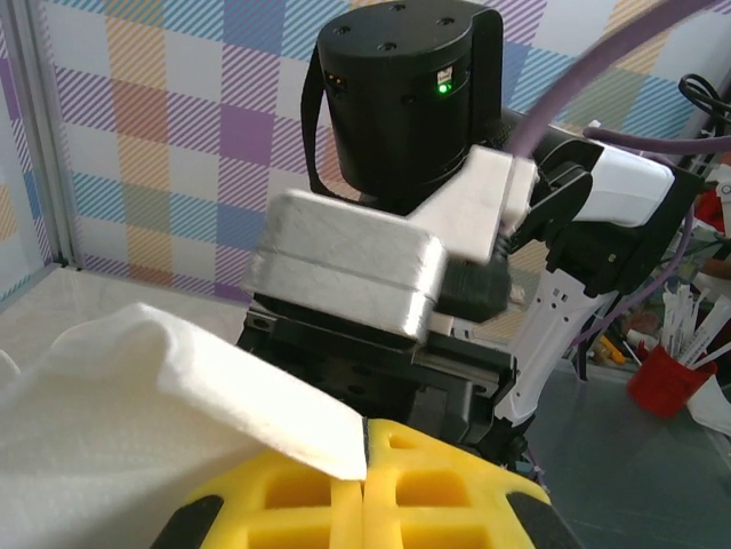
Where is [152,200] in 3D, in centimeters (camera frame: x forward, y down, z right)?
(81.6, -13.8, -37.8)

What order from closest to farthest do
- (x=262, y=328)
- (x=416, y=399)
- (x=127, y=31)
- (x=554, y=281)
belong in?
(x=416, y=399), (x=262, y=328), (x=554, y=281), (x=127, y=31)

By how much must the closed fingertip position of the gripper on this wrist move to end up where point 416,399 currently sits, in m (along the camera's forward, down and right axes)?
(0.047, 0.003, 0.017)

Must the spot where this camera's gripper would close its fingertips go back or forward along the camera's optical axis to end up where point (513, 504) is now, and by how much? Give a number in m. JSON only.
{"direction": "back", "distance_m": 0.033}

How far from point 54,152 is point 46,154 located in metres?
0.01

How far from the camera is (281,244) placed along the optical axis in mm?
98

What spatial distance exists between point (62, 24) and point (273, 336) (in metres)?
0.78

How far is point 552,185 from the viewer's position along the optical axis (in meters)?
0.22

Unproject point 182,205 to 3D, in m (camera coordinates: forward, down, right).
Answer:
(0.817, -0.129, -0.323)

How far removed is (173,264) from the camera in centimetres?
88.7

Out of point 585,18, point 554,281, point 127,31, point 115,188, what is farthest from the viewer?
point 115,188

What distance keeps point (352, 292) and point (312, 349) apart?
0.06 metres

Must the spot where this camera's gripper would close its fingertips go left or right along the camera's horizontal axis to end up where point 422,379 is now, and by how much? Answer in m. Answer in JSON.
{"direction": "right", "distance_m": 0.019}

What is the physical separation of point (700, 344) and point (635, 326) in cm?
16.3

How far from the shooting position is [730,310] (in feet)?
2.17

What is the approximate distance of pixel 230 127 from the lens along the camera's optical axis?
2.411 feet

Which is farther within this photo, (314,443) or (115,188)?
(115,188)

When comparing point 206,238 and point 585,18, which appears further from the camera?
point 206,238

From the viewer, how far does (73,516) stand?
70 mm

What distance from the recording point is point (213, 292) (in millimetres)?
914

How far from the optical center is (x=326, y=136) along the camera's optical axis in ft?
2.39

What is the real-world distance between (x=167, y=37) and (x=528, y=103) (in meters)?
0.56

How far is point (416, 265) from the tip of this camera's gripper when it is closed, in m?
0.04

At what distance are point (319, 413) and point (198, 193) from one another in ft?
2.63

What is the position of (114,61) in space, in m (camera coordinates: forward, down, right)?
(0.693, -0.335, -0.381)

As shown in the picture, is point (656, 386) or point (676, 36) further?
point (656, 386)

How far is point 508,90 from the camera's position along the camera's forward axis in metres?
0.67
